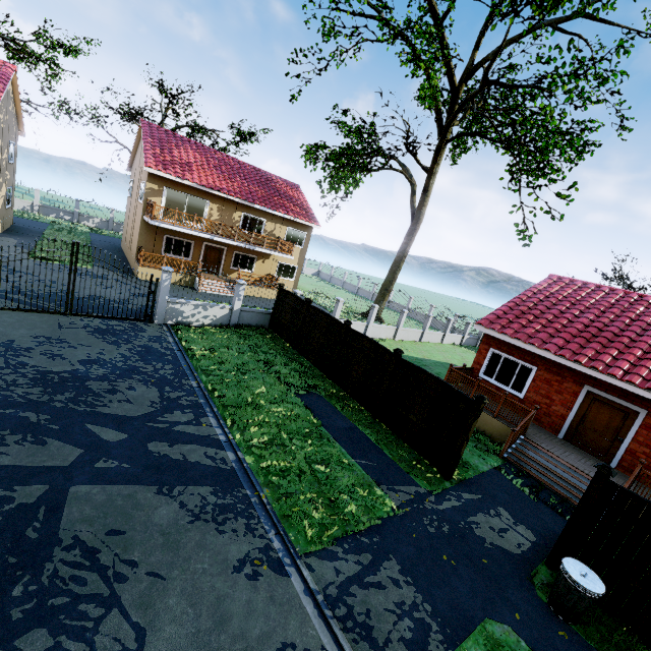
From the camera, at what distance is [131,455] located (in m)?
6.91

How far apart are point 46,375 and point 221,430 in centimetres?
486

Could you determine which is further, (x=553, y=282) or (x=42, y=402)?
(x=553, y=282)

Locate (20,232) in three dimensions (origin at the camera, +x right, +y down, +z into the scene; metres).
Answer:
(-21.94, -6.70, 23.44)

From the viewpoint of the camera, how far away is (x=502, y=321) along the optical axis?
46.6 feet

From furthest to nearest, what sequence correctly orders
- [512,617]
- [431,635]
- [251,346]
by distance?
[251,346] > [512,617] > [431,635]

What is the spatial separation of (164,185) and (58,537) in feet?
70.8

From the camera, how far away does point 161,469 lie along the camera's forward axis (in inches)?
267

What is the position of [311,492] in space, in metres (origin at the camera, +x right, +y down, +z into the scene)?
(-0.30, 3.68, 7.17)

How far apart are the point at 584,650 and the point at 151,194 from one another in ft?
86.1

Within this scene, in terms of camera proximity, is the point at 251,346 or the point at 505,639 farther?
the point at 251,346

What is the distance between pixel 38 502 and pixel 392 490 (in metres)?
7.02

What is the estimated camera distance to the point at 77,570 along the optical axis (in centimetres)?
464

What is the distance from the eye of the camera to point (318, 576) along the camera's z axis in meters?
5.58

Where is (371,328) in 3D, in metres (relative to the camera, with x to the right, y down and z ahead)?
(3.21, 0.18, 22.55)

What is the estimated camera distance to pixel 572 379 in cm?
1220

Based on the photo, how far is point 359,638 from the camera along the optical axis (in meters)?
4.85

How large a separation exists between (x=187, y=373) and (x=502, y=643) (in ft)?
33.0

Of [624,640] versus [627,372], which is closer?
[624,640]

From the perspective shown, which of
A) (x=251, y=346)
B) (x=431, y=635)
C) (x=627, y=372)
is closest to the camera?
(x=431, y=635)

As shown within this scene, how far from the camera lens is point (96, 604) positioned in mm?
4324

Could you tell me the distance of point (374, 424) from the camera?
10953mm

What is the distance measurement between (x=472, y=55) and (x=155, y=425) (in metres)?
30.8
